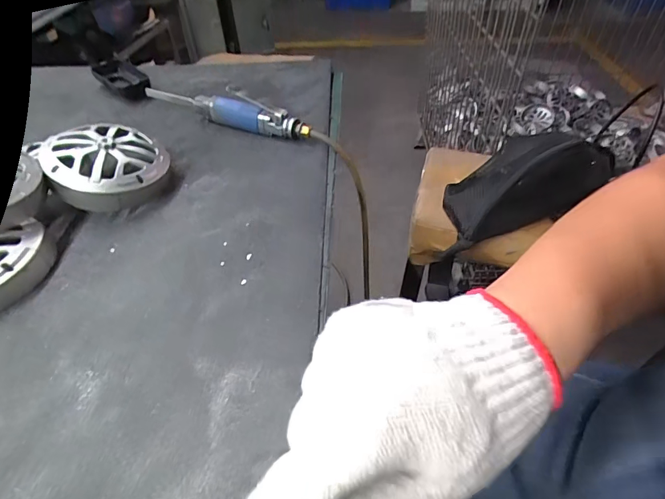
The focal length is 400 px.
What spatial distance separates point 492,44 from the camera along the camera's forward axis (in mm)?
892

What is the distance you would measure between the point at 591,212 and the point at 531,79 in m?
1.714

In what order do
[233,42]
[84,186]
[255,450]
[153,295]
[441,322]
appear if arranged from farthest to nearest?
[233,42], [84,186], [153,295], [255,450], [441,322]

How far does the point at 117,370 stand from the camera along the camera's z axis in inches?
11.83

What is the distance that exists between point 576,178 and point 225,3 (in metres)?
1.744

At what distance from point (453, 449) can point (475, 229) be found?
0.409 m

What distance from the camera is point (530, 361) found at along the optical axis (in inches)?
7.34

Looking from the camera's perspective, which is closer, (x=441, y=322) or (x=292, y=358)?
(x=441, y=322)

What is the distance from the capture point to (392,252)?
1503 millimetres

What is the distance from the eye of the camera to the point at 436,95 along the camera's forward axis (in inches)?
62.88

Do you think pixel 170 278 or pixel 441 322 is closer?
pixel 441 322

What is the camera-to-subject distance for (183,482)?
24.7 cm

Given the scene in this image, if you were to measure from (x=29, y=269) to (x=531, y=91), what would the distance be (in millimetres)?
1836

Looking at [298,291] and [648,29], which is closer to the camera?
[298,291]

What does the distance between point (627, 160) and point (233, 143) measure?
142.3 cm

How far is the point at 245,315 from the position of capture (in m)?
0.332

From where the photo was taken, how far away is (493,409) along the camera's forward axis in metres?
0.171

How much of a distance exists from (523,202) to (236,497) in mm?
476

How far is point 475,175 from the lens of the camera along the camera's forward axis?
0.642 m

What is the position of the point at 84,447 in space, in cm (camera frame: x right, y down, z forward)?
(-16.1, 12.8, 26.1)

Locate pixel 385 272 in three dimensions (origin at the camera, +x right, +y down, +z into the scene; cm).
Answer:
(19.7, 8.6, 150.7)

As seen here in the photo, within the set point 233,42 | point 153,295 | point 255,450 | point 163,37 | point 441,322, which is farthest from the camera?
point 233,42

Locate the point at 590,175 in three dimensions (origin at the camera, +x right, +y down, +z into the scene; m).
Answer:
(0.360, -0.103, 0.564)
